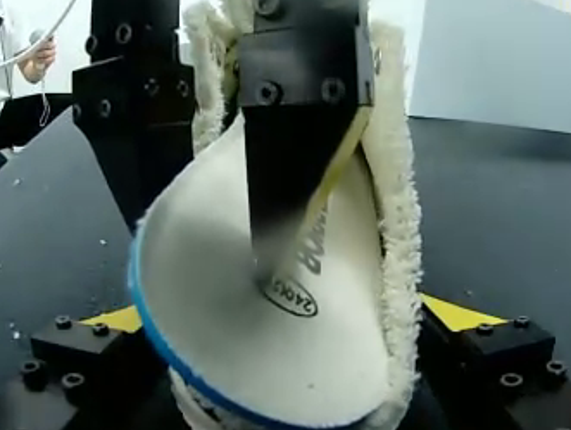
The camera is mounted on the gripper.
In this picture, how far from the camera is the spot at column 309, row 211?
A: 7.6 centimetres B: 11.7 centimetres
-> A
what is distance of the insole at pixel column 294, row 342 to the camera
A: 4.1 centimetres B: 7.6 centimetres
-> B
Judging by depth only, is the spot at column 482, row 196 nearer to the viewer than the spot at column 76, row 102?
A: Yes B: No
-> B
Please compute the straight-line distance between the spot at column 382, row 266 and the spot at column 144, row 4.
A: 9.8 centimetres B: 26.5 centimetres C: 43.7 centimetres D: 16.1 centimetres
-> A
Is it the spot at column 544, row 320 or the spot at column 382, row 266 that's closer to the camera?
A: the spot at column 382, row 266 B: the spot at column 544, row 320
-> A
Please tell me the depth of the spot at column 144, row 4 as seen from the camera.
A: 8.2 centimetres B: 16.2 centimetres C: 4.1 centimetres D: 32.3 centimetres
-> A
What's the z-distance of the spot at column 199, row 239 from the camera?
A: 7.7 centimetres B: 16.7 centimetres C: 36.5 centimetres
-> A
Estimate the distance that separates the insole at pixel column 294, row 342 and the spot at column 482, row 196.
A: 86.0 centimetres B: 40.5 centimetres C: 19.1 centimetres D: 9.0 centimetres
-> C
